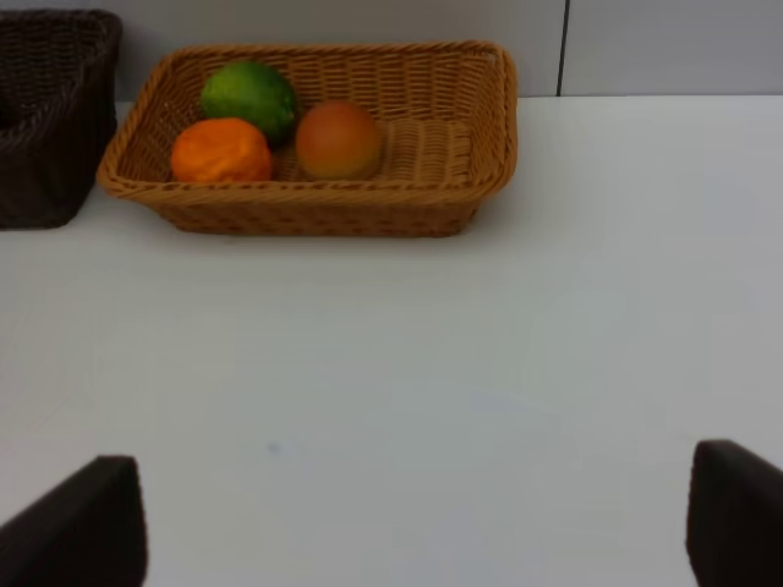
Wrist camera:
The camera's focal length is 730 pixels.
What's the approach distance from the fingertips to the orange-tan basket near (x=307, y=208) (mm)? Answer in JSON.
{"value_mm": 404}
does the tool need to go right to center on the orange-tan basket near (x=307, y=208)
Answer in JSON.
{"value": false}
